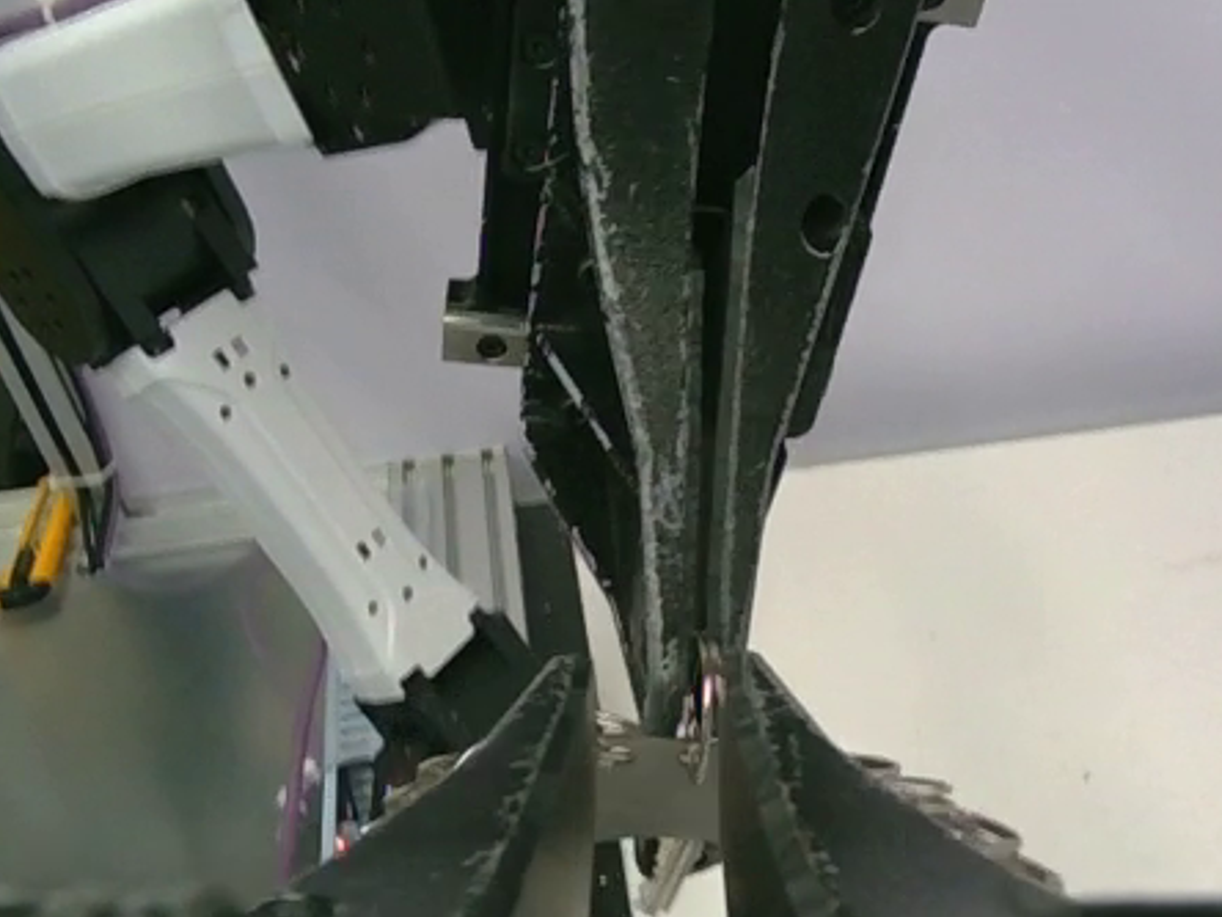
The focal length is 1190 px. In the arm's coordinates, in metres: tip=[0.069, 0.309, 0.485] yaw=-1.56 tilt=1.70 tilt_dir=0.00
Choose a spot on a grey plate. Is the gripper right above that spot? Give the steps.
Grey plate: pixel (656, 786)
Going straight down, the gripper lands: below the picture
Error right in the picture ≈ -0.001 m
Error up in the picture ≈ 0.011 m
Picture right, in the arm's axes = (cos(yaw), sin(yaw)) = (cos(-1.56), sin(-1.56)) = (0.011, -1.000)
Picture up, in the arm's axes = (-sin(yaw), cos(yaw)) = (1.000, 0.011)
Move = error right · picture right + error up · picture up = -0.001 · (0.011, -1.000) + 0.011 · (1.000, 0.011) = (0.011, 0.001) m
Target = tip + move = (0.069, 0.309) + (0.011, 0.001) = (0.080, 0.310) m
Distance to move = √(0.011² + 0.001²) = 0.011 m
Lined up (within 0.02 m)? 0.011 < 0.02, so yes
